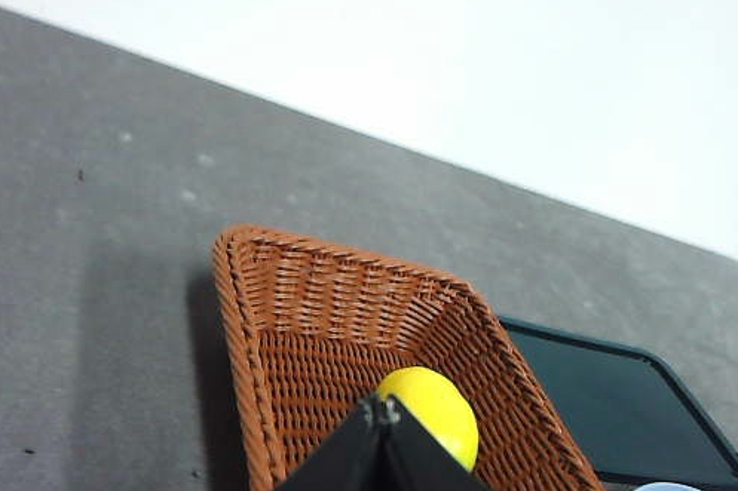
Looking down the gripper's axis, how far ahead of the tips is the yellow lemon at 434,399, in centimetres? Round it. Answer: about 19 centimetres
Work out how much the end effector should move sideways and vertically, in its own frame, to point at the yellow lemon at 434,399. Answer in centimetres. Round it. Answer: 3 centimetres to the right and 11 centimetres down
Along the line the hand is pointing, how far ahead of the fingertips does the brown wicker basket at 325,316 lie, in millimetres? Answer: about 288 millimetres
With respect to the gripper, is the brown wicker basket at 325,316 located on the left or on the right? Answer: left
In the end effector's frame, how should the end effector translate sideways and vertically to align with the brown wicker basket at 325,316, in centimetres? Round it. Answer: 4 centimetres to the left and 10 centimetres down
